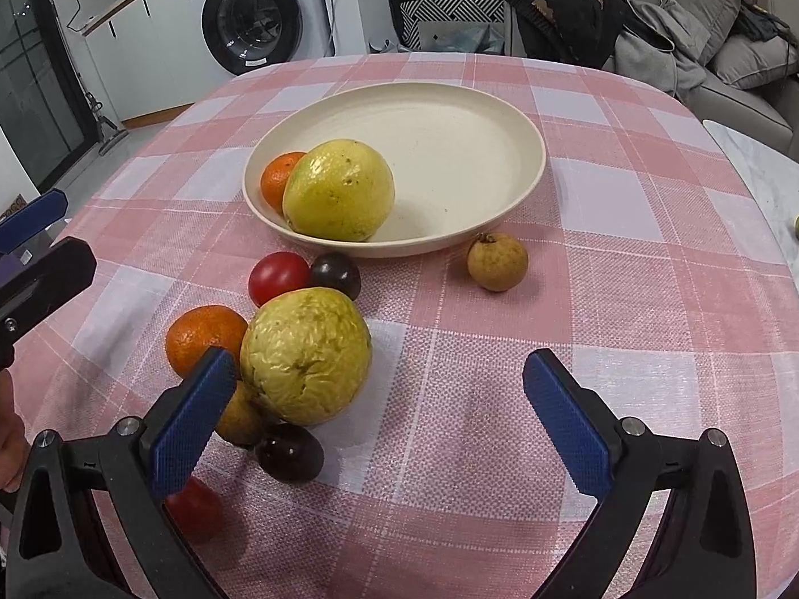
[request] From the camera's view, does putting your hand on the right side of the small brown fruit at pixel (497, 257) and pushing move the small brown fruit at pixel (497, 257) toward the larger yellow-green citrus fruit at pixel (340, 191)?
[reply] yes
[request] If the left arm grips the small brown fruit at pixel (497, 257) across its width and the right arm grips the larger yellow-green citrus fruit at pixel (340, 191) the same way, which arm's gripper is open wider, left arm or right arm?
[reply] right arm
